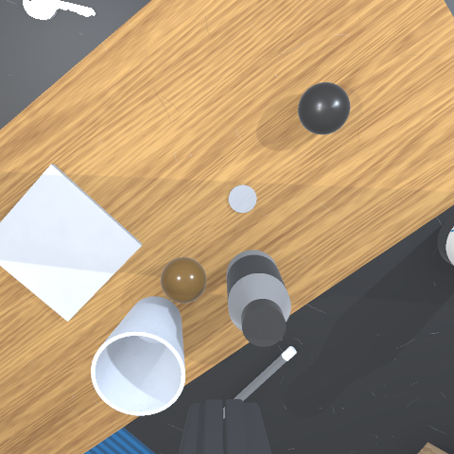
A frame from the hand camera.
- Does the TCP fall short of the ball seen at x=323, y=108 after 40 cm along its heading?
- No
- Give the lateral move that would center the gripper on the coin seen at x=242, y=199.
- 1.9 cm right
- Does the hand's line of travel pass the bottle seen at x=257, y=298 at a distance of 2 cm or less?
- No
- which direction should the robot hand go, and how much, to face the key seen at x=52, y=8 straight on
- 13.3 cm left, 18.9 cm up
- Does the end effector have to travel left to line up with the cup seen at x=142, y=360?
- Yes
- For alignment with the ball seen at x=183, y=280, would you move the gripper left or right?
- Left
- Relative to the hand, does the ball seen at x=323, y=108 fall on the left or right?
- Right
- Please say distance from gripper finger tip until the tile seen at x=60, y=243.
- Roughly 27.7 cm
